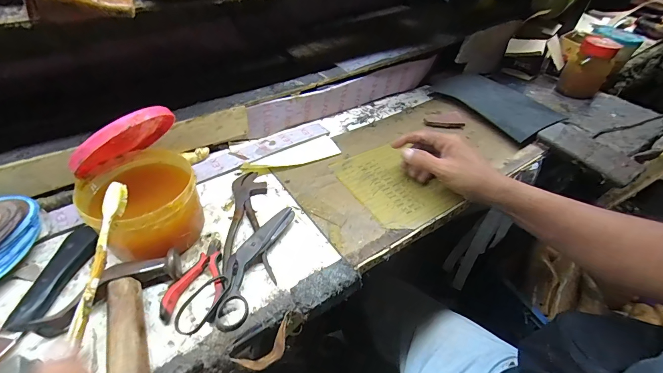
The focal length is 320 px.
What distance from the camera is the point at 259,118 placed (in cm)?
54.6

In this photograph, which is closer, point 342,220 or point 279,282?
point 279,282

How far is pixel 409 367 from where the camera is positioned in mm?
536

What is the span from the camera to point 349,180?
49.9 centimetres

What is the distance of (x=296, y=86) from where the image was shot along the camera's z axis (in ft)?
1.84

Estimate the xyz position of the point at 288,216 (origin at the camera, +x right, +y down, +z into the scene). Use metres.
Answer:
(-0.057, 0.040, 0.422)

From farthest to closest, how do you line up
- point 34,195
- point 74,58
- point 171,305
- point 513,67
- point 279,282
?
point 513,67 > point 74,58 > point 34,195 > point 279,282 > point 171,305

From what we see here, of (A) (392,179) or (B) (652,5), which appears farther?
(B) (652,5)

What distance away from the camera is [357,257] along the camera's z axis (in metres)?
0.39

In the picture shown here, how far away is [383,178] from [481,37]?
50.1 centimetres

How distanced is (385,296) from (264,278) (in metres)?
0.35

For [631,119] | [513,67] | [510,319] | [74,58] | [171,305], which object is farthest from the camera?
[510,319]

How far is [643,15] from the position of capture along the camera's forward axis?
1105 mm

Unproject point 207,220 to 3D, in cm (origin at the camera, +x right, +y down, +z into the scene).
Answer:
(-16.9, 4.6, 42.9)

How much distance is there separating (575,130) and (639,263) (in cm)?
35.9

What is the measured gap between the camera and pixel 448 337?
0.55 metres

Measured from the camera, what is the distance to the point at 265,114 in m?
0.54

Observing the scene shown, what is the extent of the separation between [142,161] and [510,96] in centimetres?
72.9

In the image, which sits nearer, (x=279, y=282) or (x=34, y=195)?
(x=279, y=282)

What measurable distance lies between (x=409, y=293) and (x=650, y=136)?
0.59 m

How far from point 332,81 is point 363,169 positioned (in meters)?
0.18

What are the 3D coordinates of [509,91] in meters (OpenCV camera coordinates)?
(0.415, -0.222, 0.738)

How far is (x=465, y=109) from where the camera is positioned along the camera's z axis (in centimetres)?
67.0
